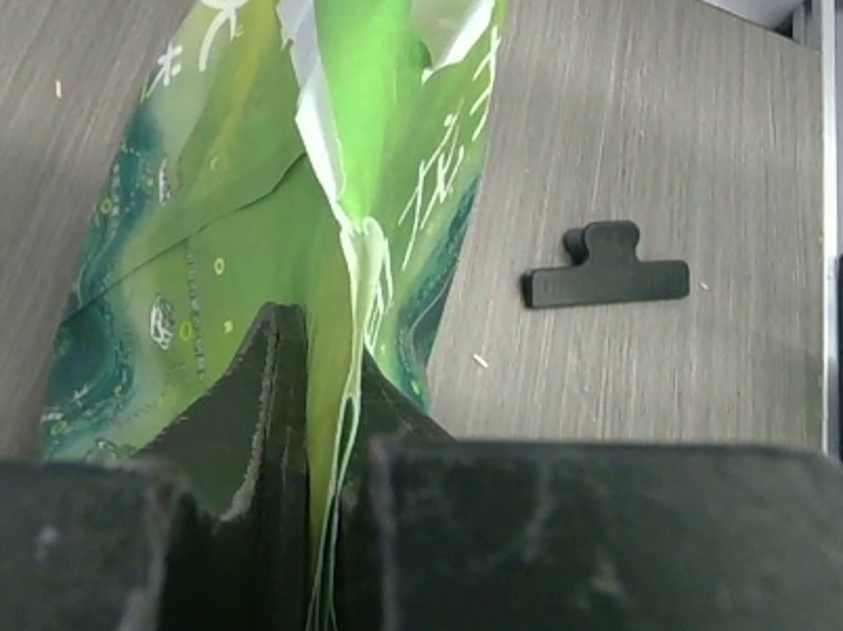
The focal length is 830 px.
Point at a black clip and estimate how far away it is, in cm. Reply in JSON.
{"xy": [604, 273], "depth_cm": 44.6}
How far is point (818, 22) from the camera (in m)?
0.590
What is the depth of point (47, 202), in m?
0.396
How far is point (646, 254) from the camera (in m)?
0.471
